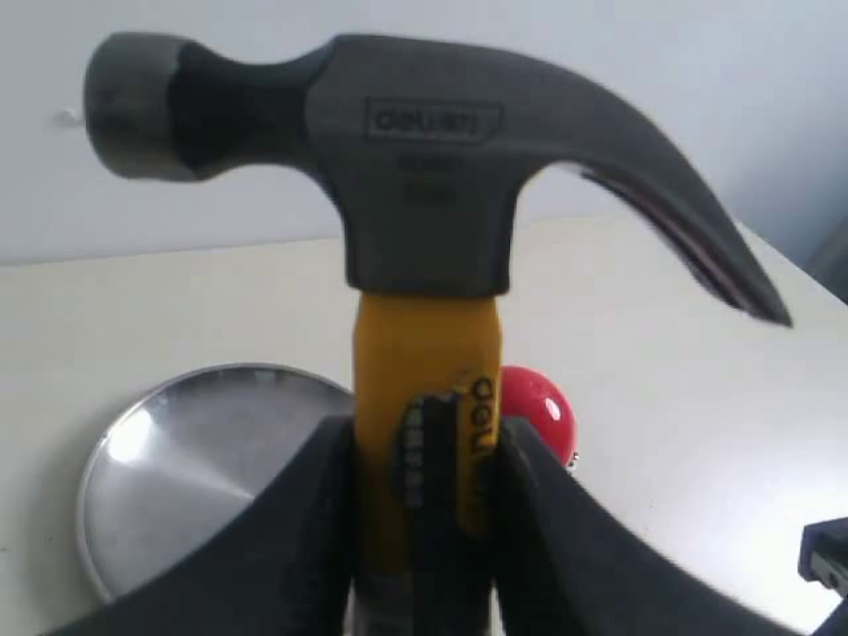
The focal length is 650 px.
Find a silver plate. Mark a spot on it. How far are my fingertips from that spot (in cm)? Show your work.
Where the fingertips would meet: pixel (430, 462), depth ≈ 12.0 cm
Silver plate: pixel (190, 453), depth ≈ 42.4 cm
Forward = object depth − fingertip depth = 42.4 − 12.0 = 30.4 cm
Right of the fingertips ≈ -15.1 cm
Down from the fingertips ≈ 7.5 cm
Total distance = √(forward² + right² + down²) = √(30.4² + (-15.1)² + 7.5²) = 34.8 cm
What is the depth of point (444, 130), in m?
0.087
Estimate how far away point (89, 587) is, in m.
0.351
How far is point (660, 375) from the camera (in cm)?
64.8
